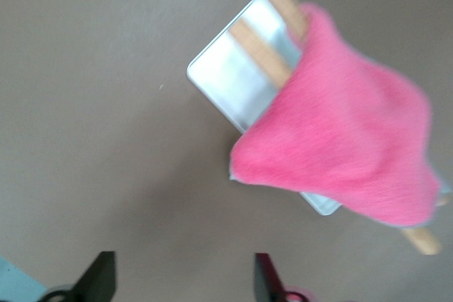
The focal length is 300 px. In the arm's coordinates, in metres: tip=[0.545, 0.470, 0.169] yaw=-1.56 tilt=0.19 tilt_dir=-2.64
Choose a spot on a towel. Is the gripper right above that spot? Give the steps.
Towel: pixel (351, 147)
Spot straight below the gripper: (180, 167)
Offset right in the image ≈ 0.116 m
Offset up in the image ≈ 0.049 m
Image right, in the arm's axes = (cos(yaw), sin(yaw)) = (cos(-1.56), sin(-1.56)) = (0.011, -1.000)
Image up, in the arm's axes = (-sin(yaw), cos(yaw)) = (1.000, 0.011)
Move = offset right × image right + offset up × image up = 0.116 × (0.011, -1.000) + 0.049 × (1.000, 0.011) = (0.050, -0.115) m
Target = tip + move = (0.545, 0.470) + (0.050, -0.115) = (0.595, 0.355) m
Length of the move = √(0.050² + (-0.115)²) = 0.125 m
Lined up (within 0.02 m)? 0.125 ≥ 0.02, so no
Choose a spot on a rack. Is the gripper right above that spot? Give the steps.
Rack: pixel (234, 76)
Spot straight below the gripper: (180, 167)
Offset right in the image ≈ 0.058 m
Offset up in the image ≈ 0.094 m
Image right, in the arm's axes = (cos(yaw), sin(yaw)) = (cos(-1.56), sin(-1.56)) = (0.011, -1.000)
Image up, in the arm's axes = (-sin(yaw), cos(yaw)) = (1.000, 0.011)
Move = offset right × image right + offset up × image up = 0.058 × (0.011, -1.000) + 0.094 × (1.000, 0.011) = (0.095, -0.057) m
Target = tip + move = (0.545, 0.470) + (0.095, -0.057) = (0.640, 0.413) m
Length of the move = √(0.095² + (-0.057)²) = 0.111 m
Lined up (within 0.02 m)? 0.111 ≥ 0.02, so no
